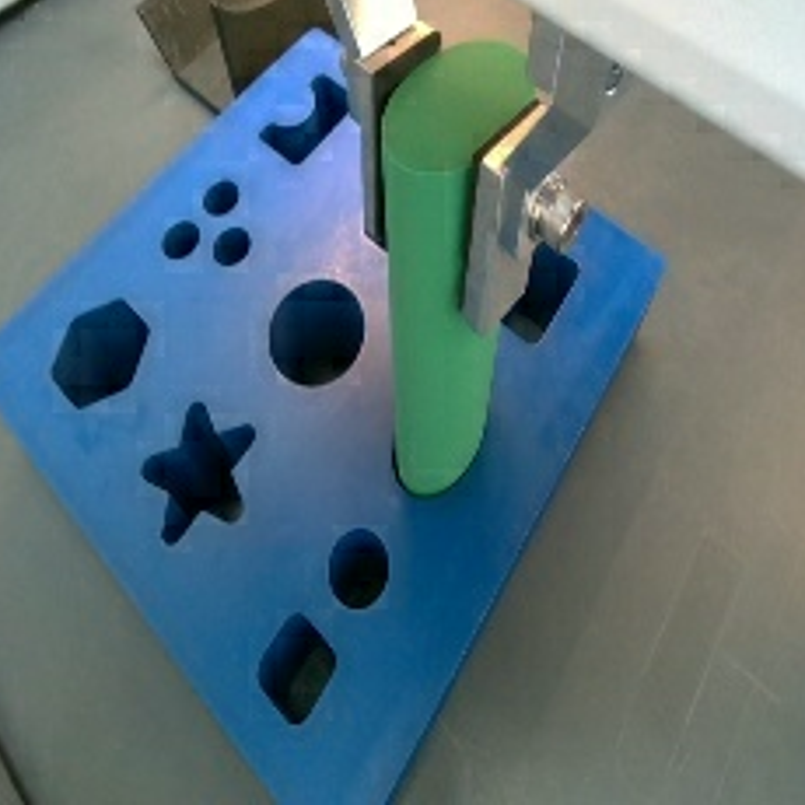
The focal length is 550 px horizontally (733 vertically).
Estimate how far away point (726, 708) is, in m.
0.228
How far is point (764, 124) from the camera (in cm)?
6.5
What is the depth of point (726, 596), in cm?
24.6
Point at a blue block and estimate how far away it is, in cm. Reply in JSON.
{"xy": [222, 488], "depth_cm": 26.1}
